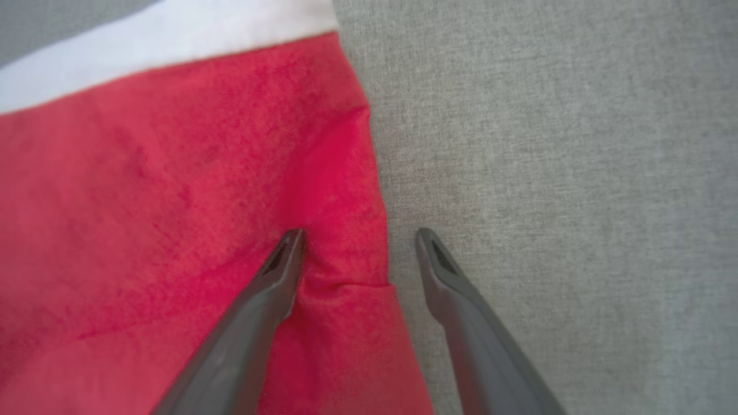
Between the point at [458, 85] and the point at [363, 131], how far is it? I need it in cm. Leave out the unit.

4

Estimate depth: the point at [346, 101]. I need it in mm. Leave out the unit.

108

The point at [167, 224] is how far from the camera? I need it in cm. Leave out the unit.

12

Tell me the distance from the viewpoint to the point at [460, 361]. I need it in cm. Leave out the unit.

7

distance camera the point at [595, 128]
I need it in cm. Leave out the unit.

9

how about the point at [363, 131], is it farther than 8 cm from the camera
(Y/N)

Y

